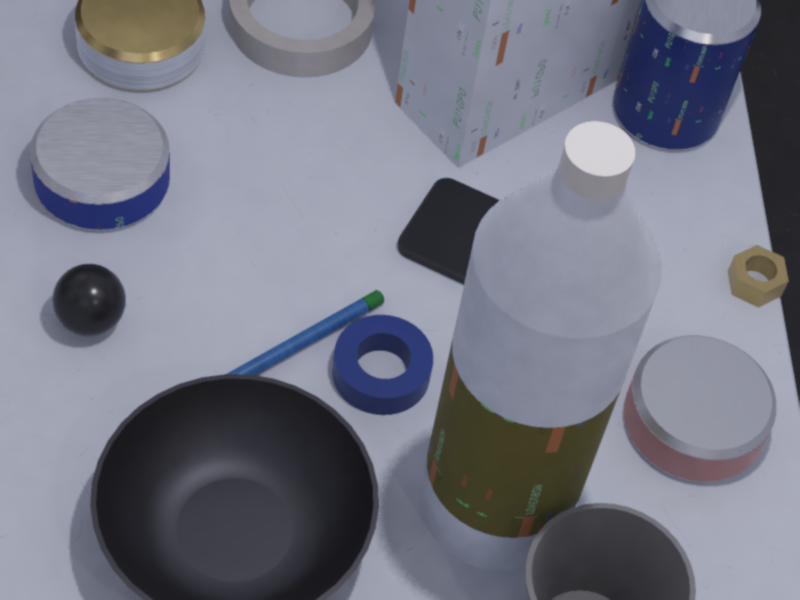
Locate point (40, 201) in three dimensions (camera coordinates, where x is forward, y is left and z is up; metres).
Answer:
(1.059, 0.223, 0.061)

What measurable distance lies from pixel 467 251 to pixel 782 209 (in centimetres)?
138.3

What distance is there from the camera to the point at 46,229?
3.458 feet

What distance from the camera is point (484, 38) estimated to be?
101.6 cm

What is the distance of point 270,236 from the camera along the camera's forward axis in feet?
3.503

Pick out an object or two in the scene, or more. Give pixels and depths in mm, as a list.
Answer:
- bowl (234,493): 956 mm

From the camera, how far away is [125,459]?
934mm

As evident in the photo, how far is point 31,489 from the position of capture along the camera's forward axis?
3.117ft

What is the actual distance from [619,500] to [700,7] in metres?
0.315

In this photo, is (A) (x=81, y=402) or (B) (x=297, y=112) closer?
(A) (x=81, y=402)

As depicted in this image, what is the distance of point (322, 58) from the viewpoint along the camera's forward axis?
44.70 inches

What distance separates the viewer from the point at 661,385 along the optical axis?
3.245 feet

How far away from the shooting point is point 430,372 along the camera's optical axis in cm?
99.8

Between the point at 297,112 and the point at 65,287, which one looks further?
the point at 297,112

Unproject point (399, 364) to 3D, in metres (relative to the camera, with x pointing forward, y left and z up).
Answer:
(1.022, 0.000, -0.039)

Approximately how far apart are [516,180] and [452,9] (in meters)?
0.136

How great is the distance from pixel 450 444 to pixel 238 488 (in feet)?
0.473

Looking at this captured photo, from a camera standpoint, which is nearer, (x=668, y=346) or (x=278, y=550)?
(x=278, y=550)
